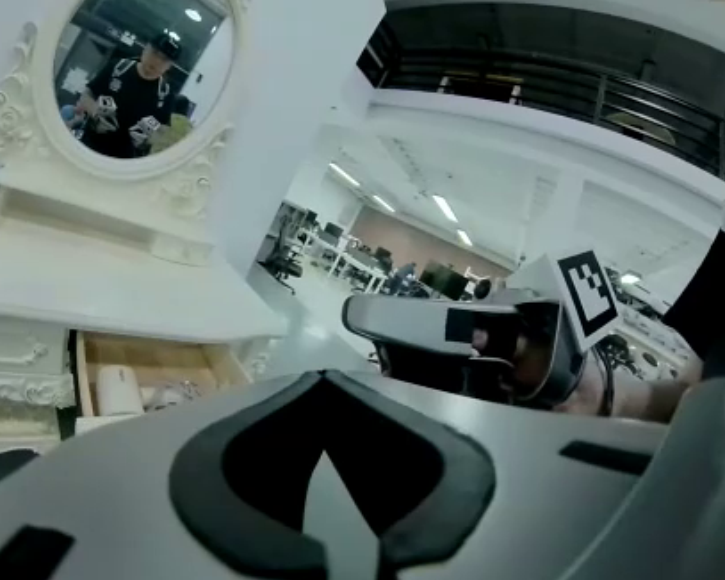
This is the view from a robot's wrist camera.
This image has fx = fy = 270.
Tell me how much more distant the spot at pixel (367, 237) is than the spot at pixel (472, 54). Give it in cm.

approx. 305.9 cm

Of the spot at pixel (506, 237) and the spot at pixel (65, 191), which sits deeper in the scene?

the spot at pixel (506, 237)

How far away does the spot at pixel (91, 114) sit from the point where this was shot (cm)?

approx. 35.9 cm

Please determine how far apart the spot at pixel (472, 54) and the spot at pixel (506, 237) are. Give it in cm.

approx. 287.9 cm

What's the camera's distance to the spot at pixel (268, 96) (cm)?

approx. 68.5 cm

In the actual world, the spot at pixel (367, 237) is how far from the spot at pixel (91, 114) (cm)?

approx. 532.8 cm

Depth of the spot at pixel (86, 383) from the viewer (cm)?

approx. 26.7 cm

